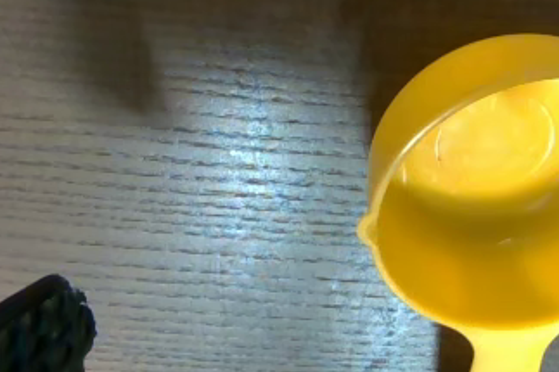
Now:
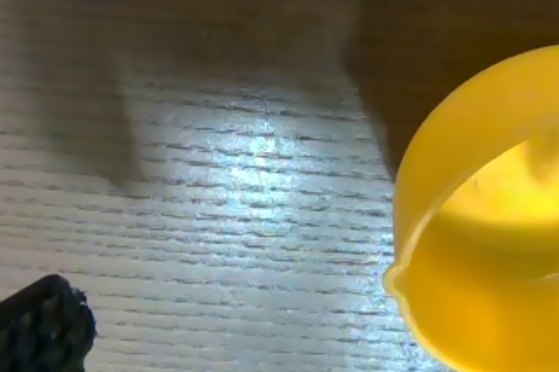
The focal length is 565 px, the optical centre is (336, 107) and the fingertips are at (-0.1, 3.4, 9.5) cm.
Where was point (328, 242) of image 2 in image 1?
[314, 215]
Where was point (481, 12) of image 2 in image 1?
[440, 13]
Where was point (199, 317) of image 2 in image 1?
[201, 285]
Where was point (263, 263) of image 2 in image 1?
[258, 235]
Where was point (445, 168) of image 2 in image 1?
[406, 135]
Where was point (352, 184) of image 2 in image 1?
[334, 162]
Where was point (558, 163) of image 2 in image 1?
[508, 138]
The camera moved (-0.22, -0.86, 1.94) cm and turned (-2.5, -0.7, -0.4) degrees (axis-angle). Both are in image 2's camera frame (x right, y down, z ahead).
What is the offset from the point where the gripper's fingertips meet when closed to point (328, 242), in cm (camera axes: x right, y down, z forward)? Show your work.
Match in image 1: (314, 215)
Lens distortion: small
Corrected for the turn = (314, 215) rotated by (2.5, 0.7, 0.4) degrees = (320, 189)
Disparity in y = 189 - 242 = -53 px
Pixels from centre = 189 - 107 = 82 px
Depth = (focal length · move down - pixels from centre · move ahead) / disparity = (565 · (-0.86) - 82 · 1.94) / (-53) = (-485.9 - 159.08) / (-53) = -644.98 / (-53) = 12.2 cm
Right of the camera = (x - centre x) · depth / focal length = (328 - 336) · 12.2 / 565 = -0.2 cm
Down from the camera = (y - centre y) · depth / focal length = (242 - 107) · 12.2 / 565 = 2.9 cm
Offset = (right, down, depth) - fingertips = (-0.2, 2.9, 12.2) - (-0.1, 3.4, 9.5) = (-0.1, -0.5, 2.7) cm
If I closed now, would that point be between the fingertips? no
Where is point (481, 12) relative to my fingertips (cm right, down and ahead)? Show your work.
Match in image 1: (440, 13)
Lens distortion: small
Corrected for the turn = (440, 13) rotated by (2.5, 0.7, 0.4) degrees = (449, -12)
Disparity in x = 449 - 481 = -32 px
Pixels from centre = 449 - 336 = 113 px
Depth = (focal length · move right - pixels from centre · move ahead) / disparity = (565 · (-0.22) - 113 · 1.94) / (-32) = (-124.3 - 219.22) / (-32) = -343.52 / (-32) = 10.7 cm
Right of the camera = (x - centre x) · depth / focal length = (481 - 336) · 10.7 / 565 = 2.7 cm
Down from the camera = (y - centre y) · depth / focal length = (12 - 107) · 10.7 / 565 = -1.8 cm
Offset = (right, down, depth) - fingertips = (2.7, -1.8, 10.7) - (-0.1, 3.4, 9.5) = (2.8, -5.2, 1.2) cm
If I closed now, would that point be between the fingertips? no
